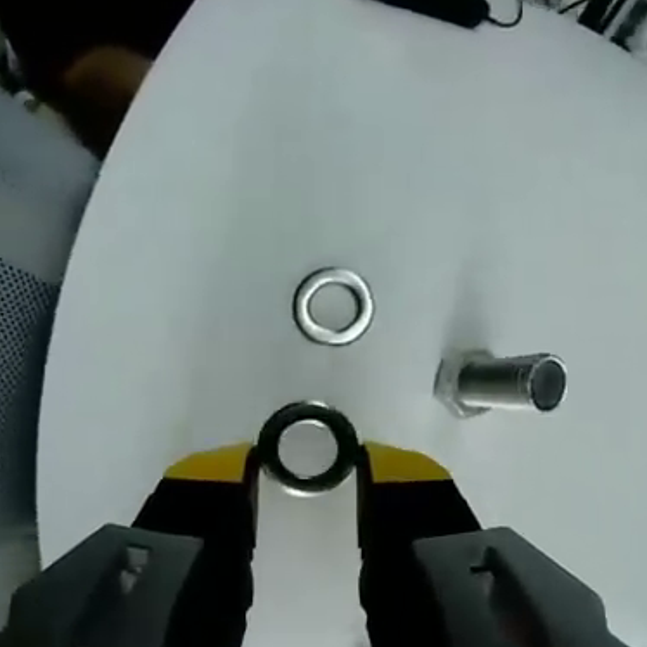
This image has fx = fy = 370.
How wide is the small metal washer at pixel (326, 277), for grasping purposes (centimetres)? Roughly is fine.
4
please estimate depth for the small metal washer at pixel (326, 277)
Measure in centimetres. Roughly is fine.
17
